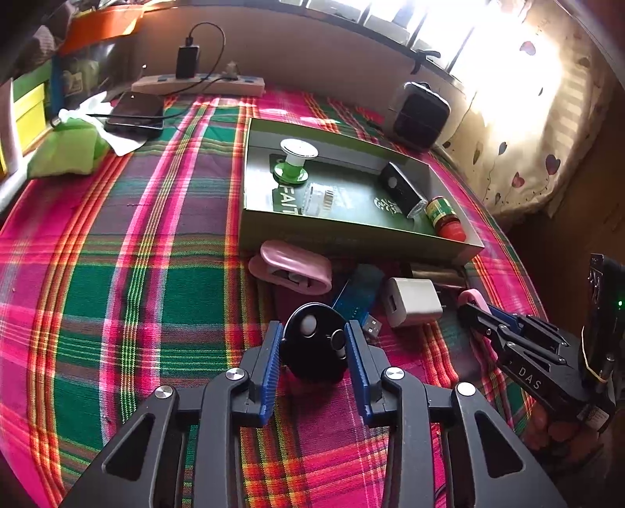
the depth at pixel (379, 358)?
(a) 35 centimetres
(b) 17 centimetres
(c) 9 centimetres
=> (c) 9 centimetres
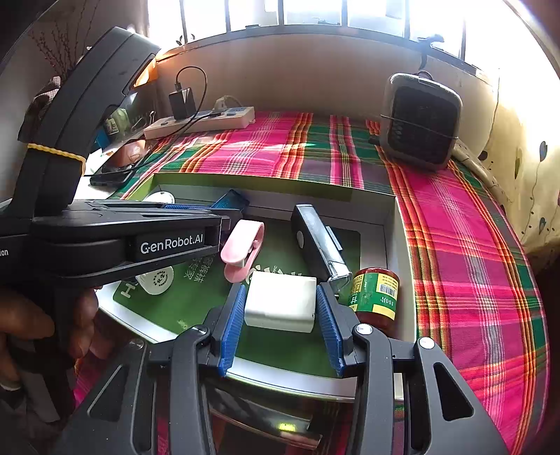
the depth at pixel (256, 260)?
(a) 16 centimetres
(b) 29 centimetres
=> (a) 16 centimetres
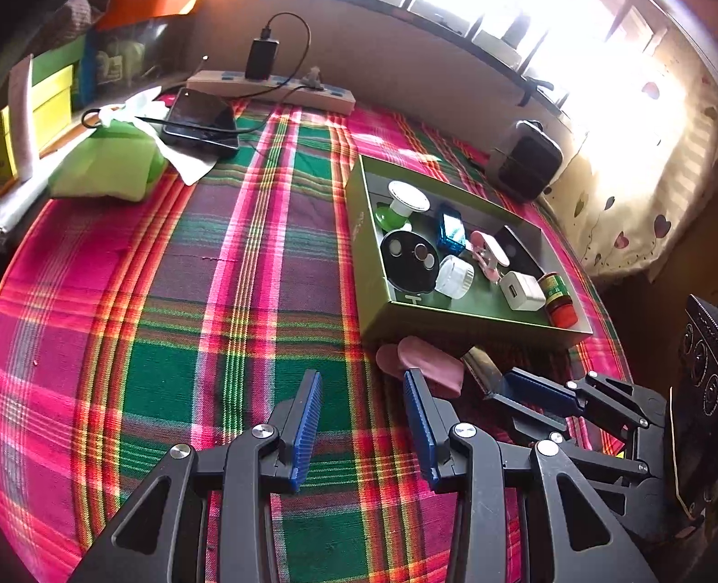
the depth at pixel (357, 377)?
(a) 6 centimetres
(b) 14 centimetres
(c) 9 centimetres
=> (b) 14 centimetres
